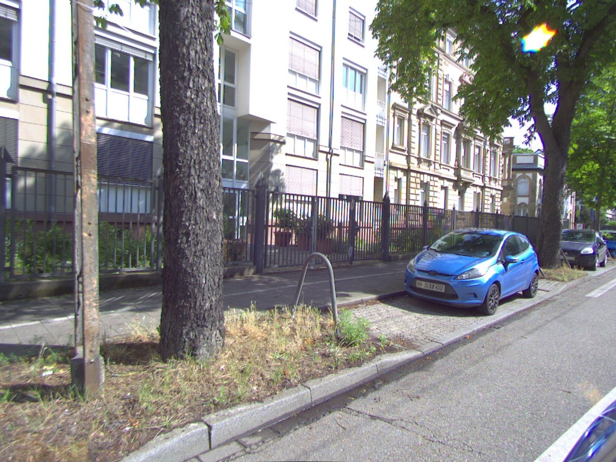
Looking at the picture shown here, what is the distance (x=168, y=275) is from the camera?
3477mm

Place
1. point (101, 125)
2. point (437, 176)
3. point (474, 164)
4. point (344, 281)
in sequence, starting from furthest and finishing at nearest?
1. point (474, 164)
2. point (437, 176)
3. point (344, 281)
4. point (101, 125)

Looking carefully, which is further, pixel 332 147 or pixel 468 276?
pixel 332 147

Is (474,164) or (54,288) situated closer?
(54,288)

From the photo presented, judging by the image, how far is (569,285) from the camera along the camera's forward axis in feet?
32.8

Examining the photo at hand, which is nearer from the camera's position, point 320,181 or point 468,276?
point 468,276

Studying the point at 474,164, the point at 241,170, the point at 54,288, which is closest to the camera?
the point at 54,288

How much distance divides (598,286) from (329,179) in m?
11.9

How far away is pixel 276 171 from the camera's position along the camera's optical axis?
1710 centimetres

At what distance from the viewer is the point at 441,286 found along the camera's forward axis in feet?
22.3

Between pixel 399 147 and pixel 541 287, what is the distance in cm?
1569

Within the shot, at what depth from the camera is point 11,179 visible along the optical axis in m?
10.6

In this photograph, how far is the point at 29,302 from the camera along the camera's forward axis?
5717 millimetres

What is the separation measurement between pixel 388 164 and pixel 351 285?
16268mm

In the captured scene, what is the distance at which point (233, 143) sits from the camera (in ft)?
52.6

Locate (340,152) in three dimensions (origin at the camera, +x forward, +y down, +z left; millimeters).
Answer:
(19981, -3958, -1715)

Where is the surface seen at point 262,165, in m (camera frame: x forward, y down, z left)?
(16.74, -2.77, 1.99)

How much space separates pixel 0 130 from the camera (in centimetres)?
1034

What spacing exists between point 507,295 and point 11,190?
12.8 m

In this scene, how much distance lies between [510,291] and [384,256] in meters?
5.83

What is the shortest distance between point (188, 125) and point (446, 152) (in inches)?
1128

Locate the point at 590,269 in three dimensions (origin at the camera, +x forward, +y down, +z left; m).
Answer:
(13.88, 1.33, -10.15)

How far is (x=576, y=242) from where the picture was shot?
1446 centimetres
